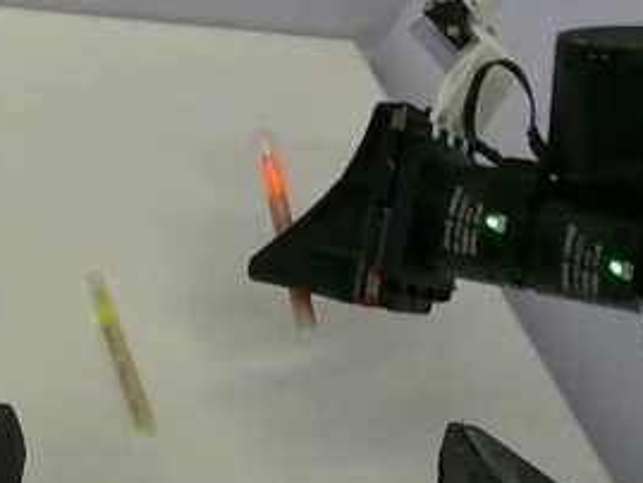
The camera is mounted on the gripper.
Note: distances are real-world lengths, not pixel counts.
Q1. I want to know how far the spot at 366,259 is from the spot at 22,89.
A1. 14.6 inches

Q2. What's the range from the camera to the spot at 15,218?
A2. 24.6 inches

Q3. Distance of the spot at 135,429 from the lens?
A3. 22.7 inches

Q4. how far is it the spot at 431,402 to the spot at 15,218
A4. 13.8 inches

